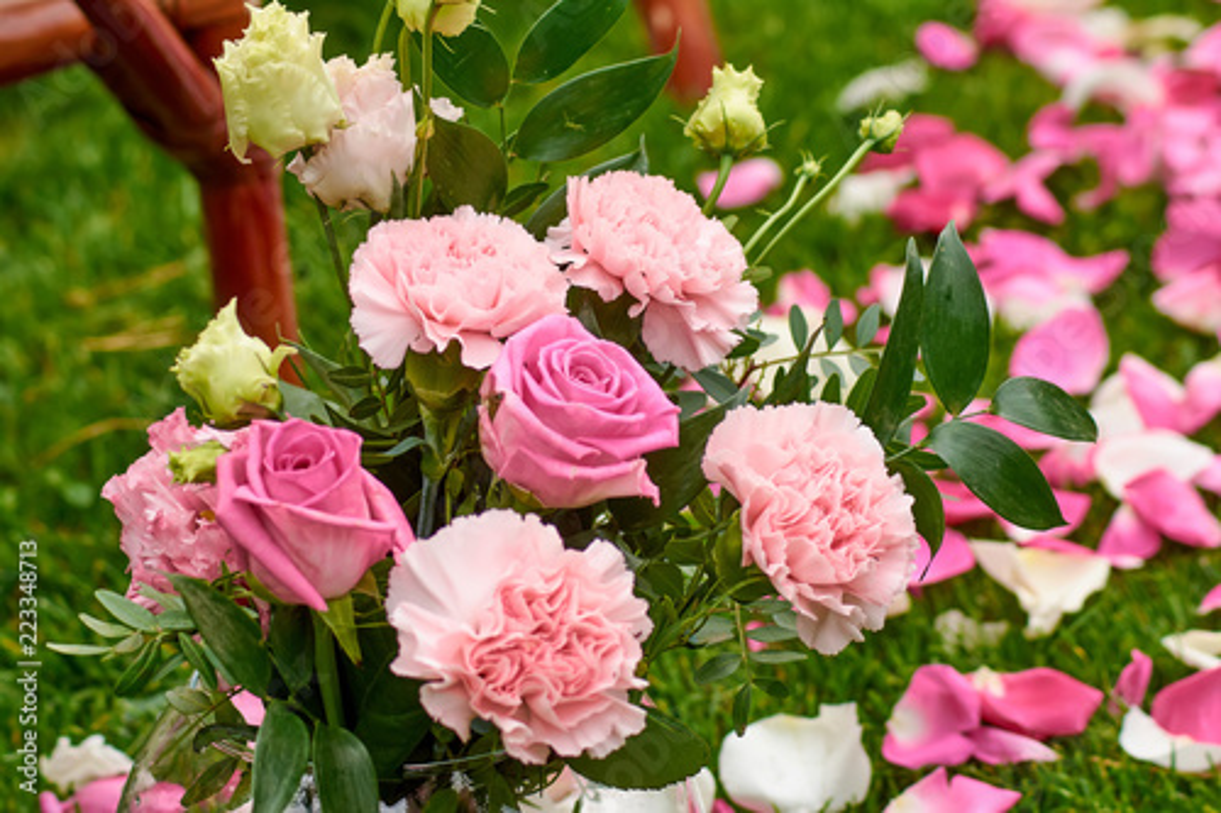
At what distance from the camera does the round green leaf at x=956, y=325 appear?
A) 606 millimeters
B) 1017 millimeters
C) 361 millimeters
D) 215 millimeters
A) 606 millimeters

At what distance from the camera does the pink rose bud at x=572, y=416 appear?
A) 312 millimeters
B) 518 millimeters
B) 518 millimeters

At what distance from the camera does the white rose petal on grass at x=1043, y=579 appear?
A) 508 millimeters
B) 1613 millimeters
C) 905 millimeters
C) 905 millimeters

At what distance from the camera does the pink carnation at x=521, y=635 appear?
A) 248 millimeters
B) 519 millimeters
B) 519 millimeters

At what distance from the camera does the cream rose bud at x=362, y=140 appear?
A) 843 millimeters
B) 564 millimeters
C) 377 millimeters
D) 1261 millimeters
B) 564 millimeters

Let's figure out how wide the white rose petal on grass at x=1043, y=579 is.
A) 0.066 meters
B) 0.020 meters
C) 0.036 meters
C) 0.036 meters

